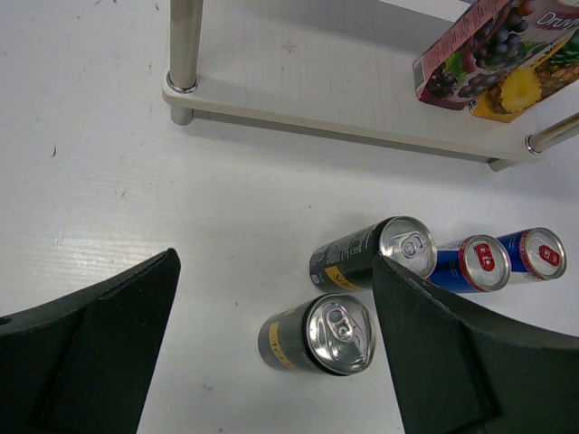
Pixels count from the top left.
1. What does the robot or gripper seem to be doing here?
Reaching to pick up a can
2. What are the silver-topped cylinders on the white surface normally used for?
Holding drinks
3. Compared with the jaws, is the shelf leg @ (184, 45) on the left or the right?
Left, as far as I can tell.
4. From where this photo was taken, how far away is the shelf leg @ (184, 45)?
Its depth is about 29.2 centimetres.
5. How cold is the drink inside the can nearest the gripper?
Can't tell from a photo
